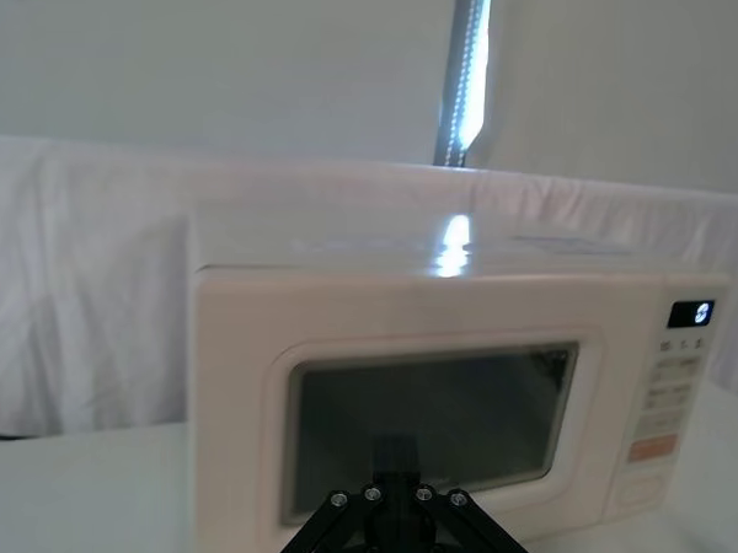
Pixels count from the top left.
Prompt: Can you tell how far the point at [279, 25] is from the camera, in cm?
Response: approx. 75.9 cm

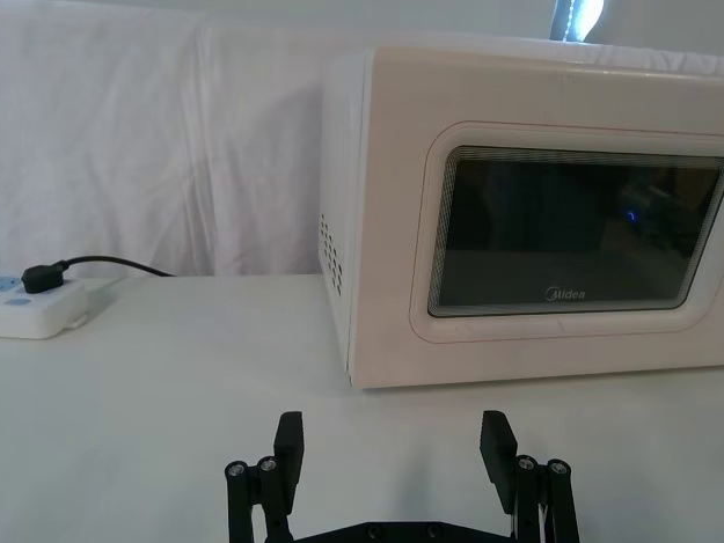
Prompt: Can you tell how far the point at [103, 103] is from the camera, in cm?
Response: approx. 54.0 cm

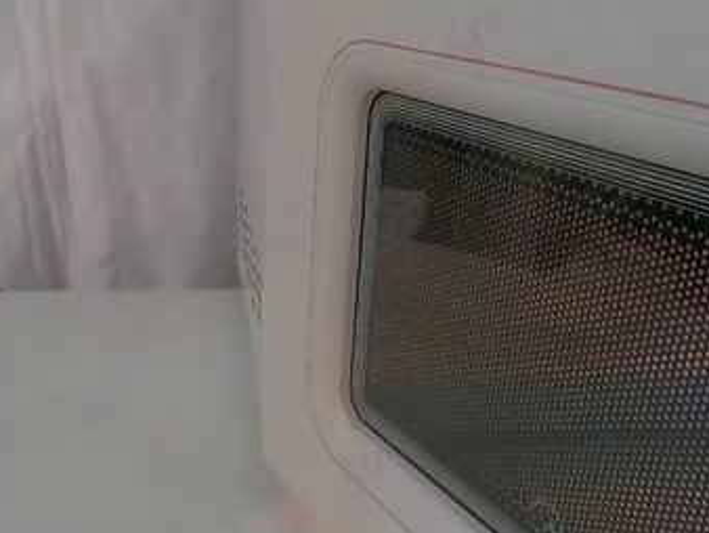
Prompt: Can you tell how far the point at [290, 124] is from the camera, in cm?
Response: approx. 32.2 cm

